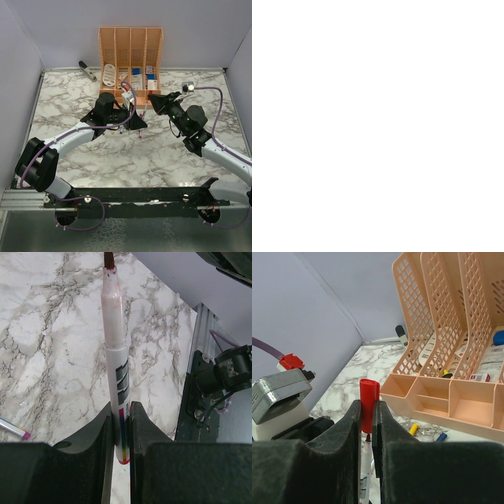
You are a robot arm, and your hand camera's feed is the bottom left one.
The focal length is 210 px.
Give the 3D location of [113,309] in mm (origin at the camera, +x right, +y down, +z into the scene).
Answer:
(-5, -24, 74)

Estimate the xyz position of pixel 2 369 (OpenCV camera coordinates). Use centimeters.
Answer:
(-17.1, -1.1, 29.0)

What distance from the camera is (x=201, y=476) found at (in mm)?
30

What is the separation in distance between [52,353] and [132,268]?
0.350 metres

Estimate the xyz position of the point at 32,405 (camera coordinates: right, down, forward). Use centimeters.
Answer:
(-13.1, 3.9, 29.4)

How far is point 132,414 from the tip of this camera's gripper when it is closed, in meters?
0.035

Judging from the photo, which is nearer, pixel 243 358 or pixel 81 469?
pixel 81 469

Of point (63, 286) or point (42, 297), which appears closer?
point (42, 297)

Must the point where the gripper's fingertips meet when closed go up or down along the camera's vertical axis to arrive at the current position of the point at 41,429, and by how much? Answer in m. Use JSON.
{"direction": "down", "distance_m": 0.051}

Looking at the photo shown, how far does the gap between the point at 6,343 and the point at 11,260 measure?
16.1 cm

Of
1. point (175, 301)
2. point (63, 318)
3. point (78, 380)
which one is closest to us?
point (78, 380)

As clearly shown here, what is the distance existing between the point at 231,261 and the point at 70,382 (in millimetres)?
292

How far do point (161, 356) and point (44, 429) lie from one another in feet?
0.984

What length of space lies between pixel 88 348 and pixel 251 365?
313mm

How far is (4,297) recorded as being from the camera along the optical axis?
32.8 centimetres

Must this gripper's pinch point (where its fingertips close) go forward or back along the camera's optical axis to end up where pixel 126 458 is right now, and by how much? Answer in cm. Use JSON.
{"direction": "back", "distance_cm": 2.2}

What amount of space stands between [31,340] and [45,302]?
83 mm

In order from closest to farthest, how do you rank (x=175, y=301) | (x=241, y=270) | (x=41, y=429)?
1. (x=241, y=270)
2. (x=41, y=429)
3. (x=175, y=301)

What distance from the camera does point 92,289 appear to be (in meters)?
0.435

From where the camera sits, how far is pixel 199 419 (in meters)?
0.459

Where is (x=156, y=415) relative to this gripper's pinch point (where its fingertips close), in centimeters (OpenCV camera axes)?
(6.2, 5.3, 25.9)

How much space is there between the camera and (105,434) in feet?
0.293

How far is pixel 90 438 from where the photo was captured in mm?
82

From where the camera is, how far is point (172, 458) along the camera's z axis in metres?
0.032

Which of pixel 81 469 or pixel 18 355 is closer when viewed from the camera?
pixel 81 469

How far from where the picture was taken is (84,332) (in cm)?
38.6

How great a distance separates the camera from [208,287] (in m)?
0.616
